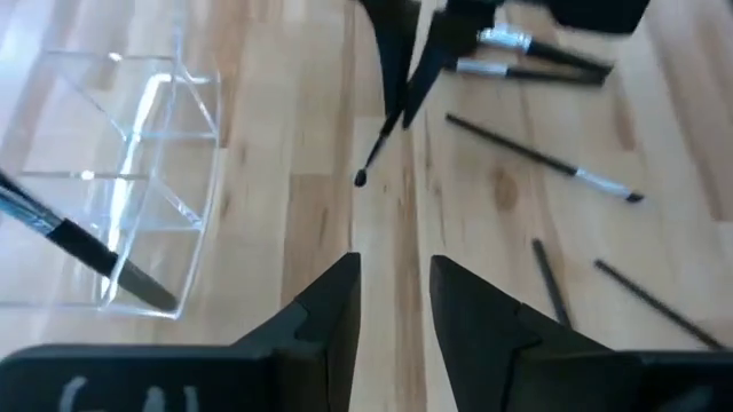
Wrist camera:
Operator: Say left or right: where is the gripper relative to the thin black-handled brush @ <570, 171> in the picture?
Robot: Left
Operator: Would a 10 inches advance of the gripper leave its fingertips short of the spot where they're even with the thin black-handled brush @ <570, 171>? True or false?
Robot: False
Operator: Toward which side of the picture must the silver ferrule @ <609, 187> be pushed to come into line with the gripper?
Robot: Left
